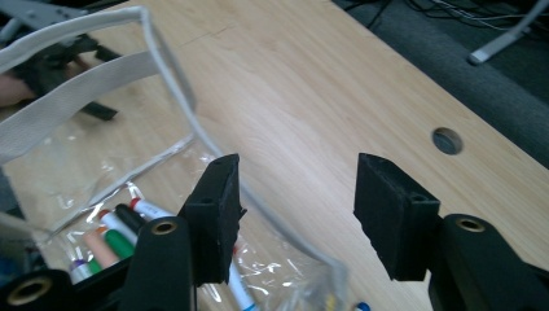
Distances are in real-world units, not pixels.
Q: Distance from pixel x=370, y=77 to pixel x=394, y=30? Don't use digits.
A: One hundred thirty centimetres.
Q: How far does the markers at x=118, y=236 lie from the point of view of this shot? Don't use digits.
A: Thirty-one centimetres.
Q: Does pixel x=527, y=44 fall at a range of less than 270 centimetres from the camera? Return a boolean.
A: True
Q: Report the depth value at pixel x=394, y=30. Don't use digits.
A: One hundred fifty-four centimetres.
